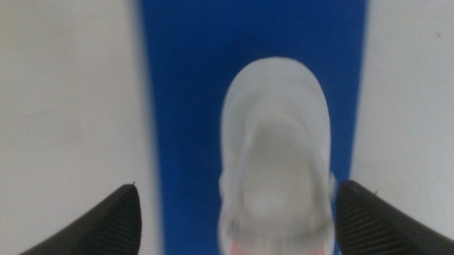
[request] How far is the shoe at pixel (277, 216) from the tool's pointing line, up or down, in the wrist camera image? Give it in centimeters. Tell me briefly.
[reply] Approximately 3.8 cm down.
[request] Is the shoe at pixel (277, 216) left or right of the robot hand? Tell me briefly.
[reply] The shoe at pixel (277, 216)? right.
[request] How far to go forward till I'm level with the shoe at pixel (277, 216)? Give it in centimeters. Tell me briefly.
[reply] Roughly 4.4 cm.
